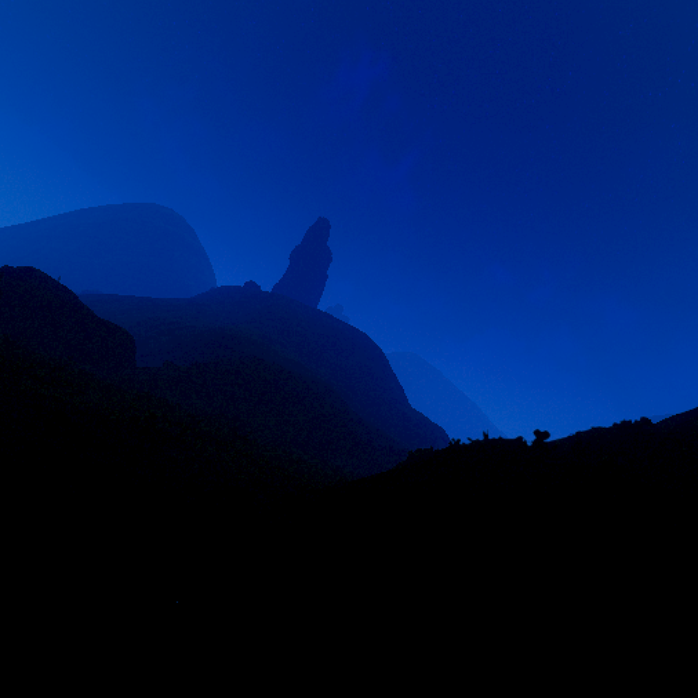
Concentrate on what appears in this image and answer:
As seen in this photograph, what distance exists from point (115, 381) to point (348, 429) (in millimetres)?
21149

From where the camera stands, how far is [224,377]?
36743mm

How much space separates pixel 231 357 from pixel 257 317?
31.1 m

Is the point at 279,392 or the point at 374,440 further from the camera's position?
the point at 374,440

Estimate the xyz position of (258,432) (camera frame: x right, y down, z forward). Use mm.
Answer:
(-5909, 5431, 29292)

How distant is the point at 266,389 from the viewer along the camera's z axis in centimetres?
3828

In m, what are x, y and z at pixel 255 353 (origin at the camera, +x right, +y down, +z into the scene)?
(-10.30, 0.51, 49.19)

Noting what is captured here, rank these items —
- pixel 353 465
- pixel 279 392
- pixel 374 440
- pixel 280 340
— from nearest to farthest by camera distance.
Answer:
pixel 353 465
pixel 279 392
pixel 374 440
pixel 280 340

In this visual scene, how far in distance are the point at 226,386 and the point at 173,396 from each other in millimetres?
6243

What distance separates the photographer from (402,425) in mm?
65666

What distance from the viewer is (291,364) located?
183ft

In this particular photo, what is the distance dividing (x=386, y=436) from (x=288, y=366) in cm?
1441

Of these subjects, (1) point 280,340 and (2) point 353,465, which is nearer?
(2) point 353,465

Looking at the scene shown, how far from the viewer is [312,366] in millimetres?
64341

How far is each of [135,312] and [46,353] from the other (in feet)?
144

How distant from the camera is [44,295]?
3071cm

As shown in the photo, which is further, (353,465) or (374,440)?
(374,440)

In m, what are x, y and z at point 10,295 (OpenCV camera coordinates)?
(-22.15, -3.50, 29.51)

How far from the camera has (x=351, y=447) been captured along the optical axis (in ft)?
129

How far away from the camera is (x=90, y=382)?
59.8 ft

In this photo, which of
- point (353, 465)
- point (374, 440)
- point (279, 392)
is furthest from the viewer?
point (374, 440)

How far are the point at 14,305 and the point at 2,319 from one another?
112cm

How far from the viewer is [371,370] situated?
253ft
